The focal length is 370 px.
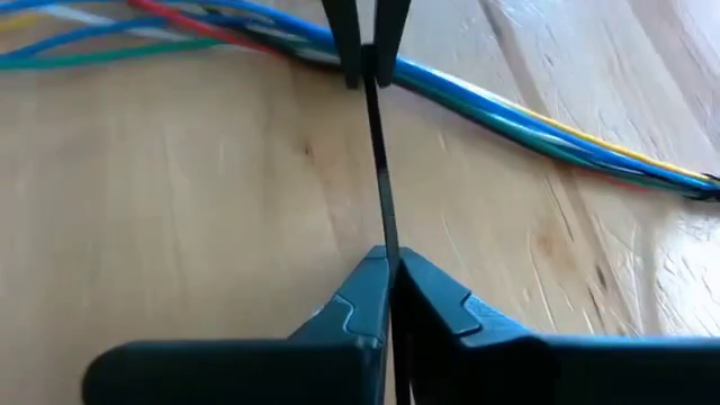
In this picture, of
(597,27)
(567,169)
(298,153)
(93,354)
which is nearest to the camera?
(93,354)

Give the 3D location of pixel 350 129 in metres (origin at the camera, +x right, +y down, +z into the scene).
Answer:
(-0.004, -0.025, 0.123)

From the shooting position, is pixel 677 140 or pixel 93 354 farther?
pixel 677 140

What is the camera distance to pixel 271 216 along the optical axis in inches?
4.25

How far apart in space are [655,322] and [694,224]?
1.91 inches

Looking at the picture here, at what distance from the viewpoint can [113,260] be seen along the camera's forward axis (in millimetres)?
95

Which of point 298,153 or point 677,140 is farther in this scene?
point 677,140

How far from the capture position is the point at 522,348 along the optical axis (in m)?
0.040

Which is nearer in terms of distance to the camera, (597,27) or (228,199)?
(228,199)

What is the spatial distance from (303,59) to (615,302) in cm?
13.9

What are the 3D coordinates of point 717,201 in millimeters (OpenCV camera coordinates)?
(150, -1, 151)

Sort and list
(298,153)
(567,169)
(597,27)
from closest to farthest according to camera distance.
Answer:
(298,153)
(567,169)
(597,27)

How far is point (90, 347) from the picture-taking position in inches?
3.49

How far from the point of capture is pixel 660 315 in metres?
0.130

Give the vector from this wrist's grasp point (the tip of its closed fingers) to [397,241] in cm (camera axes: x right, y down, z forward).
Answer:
(0.1, -0.7, 0.4)

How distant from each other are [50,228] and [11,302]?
19 millimetres

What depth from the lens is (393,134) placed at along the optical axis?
127 mm

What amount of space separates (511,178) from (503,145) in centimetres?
1.3

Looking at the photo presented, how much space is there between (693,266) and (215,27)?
19.7 centimetres

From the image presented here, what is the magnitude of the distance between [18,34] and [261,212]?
89 mm

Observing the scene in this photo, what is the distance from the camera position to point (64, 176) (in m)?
0.098

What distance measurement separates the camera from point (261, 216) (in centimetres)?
10.7

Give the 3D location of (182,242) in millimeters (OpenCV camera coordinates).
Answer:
(-49, 11, 100)

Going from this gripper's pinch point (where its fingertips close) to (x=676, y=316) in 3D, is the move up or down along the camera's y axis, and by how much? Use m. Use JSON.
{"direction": "down", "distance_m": 0.023}

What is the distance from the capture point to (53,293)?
0.296ft

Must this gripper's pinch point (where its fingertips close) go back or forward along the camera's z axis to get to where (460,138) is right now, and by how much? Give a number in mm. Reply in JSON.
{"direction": "forward", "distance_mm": 23}

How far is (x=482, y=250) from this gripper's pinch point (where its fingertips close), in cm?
3.2
